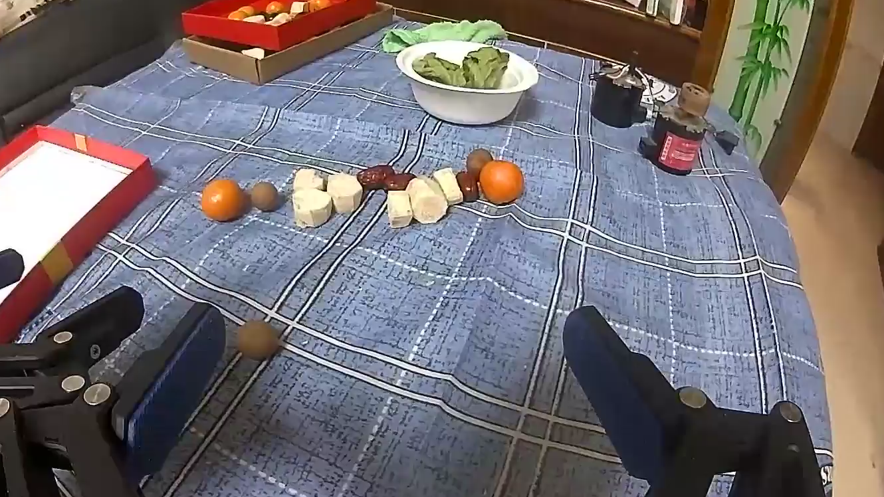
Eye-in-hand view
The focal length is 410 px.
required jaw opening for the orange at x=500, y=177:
3 cm
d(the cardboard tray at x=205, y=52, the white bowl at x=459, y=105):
39 cm
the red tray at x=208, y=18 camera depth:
53 cm
